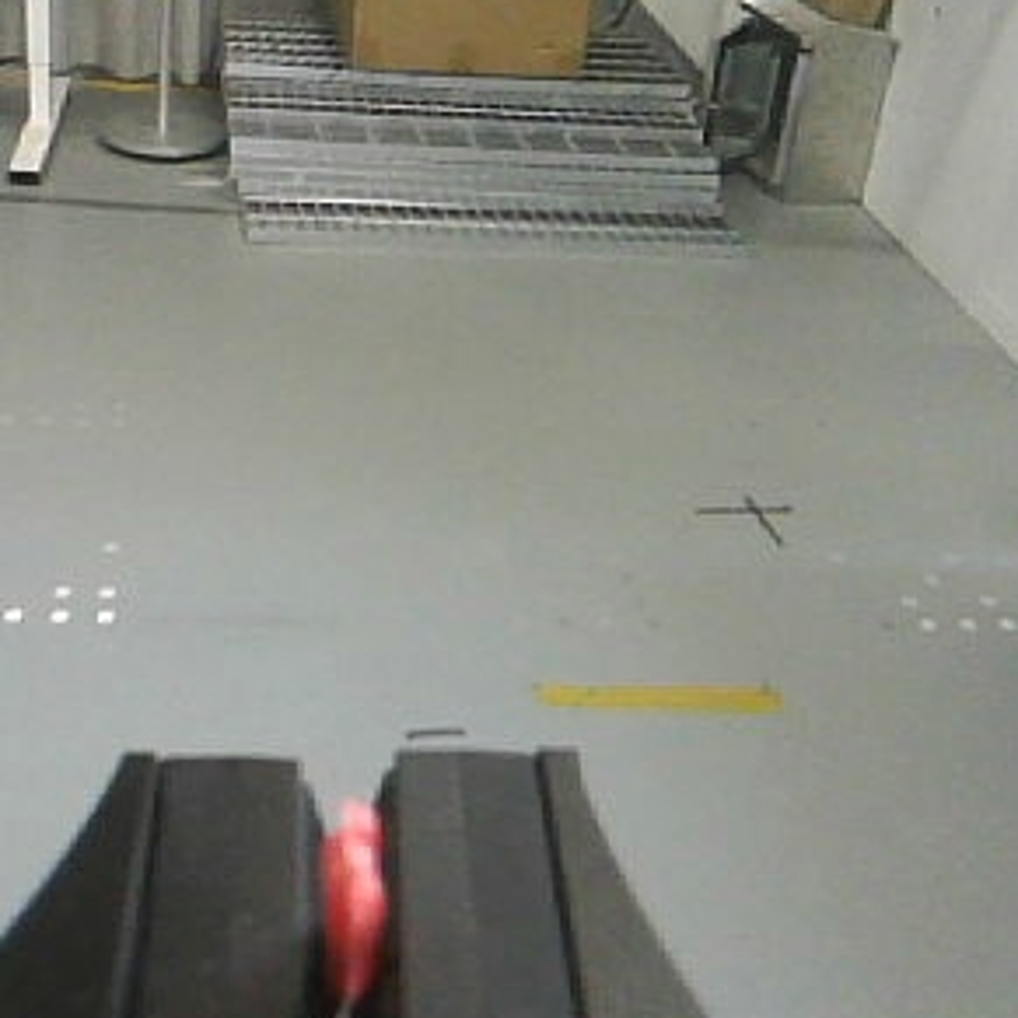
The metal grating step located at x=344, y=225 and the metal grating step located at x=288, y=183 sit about 15 cm from each other.
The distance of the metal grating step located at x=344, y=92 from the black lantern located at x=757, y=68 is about 89 cm.
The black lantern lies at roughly 362 cm from the camera.
